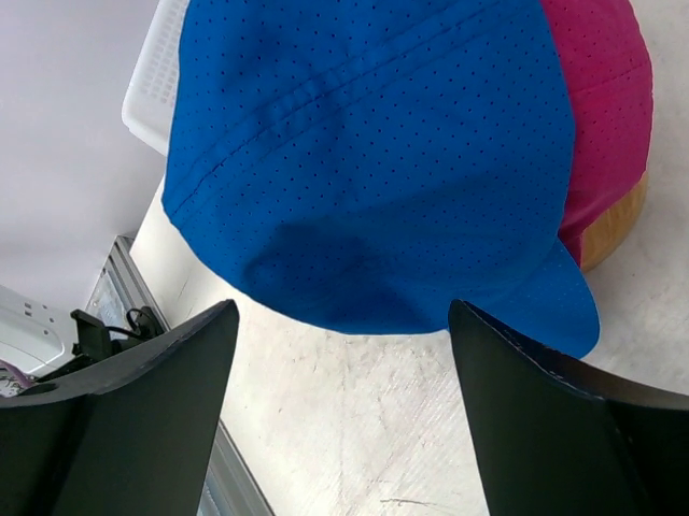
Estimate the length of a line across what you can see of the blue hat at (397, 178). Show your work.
Real size ~ 13.1 cm
Edge pixels: (166, 178), (568, 178)
Size in pixels = 568 - 166 = 402 px
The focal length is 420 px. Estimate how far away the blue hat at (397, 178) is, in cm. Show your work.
Distance = focal length * real size / size in pixels = 420 * 13.1 / 402 = 13.7 cm
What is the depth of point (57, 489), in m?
0.063
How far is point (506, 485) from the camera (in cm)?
9.8
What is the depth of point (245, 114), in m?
0.122
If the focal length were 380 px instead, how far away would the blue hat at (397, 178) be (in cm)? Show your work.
Distance = focal length * real size / size in pixels = 380 * 13.1 / 402 = 12.4 cm
